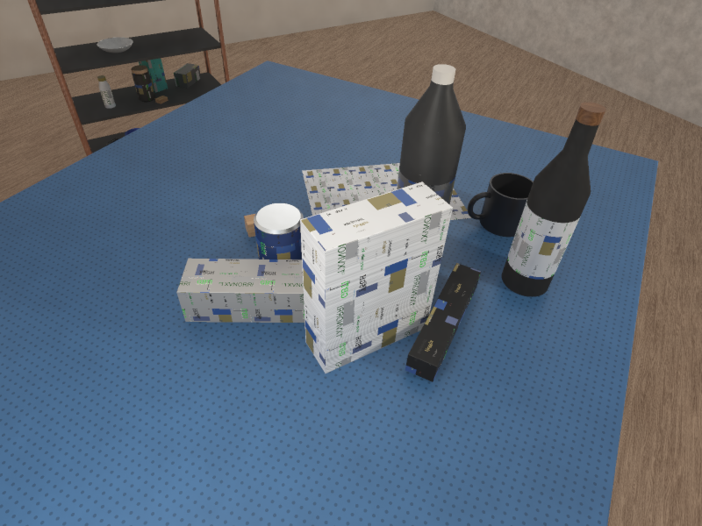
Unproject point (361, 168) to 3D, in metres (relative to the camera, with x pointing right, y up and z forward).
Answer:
(0.022, 0.201, 1.035)

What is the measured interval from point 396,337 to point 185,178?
56.9cm

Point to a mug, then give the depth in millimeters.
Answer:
(501, 207), 847 millimeters

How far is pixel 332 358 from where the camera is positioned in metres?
0.639

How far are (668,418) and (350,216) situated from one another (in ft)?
5.060

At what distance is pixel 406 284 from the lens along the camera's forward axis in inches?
24.42

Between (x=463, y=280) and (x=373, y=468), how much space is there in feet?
1.036

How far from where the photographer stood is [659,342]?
5.880 feet

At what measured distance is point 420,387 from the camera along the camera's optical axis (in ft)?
2.118

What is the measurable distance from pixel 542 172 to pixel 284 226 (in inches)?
14.58

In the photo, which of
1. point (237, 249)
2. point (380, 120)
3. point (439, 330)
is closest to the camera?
point (439, 330)

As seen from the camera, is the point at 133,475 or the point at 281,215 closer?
the point at 133,475

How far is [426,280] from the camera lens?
2.094 ft

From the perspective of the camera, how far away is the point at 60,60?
6.252 ft

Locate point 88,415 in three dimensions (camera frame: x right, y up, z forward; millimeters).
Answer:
(-324, -189, 598)

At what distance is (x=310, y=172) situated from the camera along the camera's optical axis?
1.018 m

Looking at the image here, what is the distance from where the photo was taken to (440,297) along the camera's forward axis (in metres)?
0.716

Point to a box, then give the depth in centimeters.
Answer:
(242,290), 67.5 centimeters

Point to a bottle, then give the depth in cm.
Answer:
[553,209], 66.2 cm

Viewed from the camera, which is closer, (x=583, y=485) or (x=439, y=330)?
(x=583, y=485)
